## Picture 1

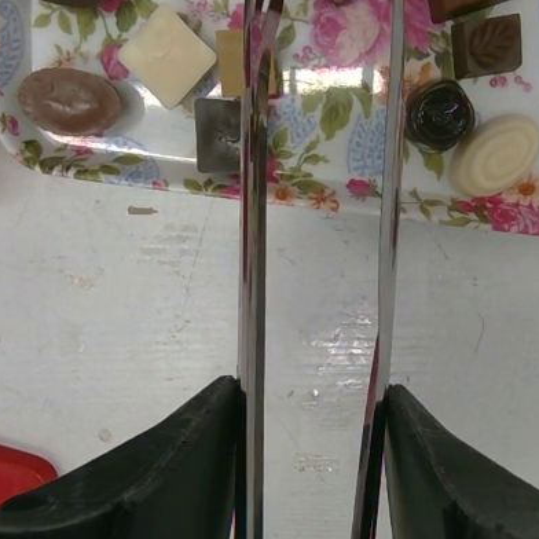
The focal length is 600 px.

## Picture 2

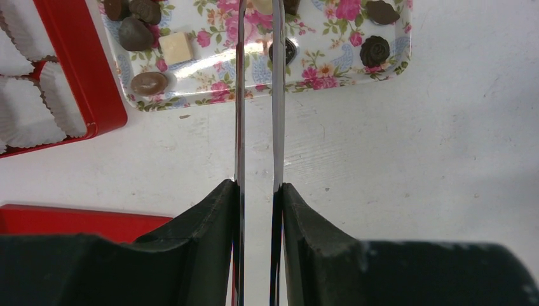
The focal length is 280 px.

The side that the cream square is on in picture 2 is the left.
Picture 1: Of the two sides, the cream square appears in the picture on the left.
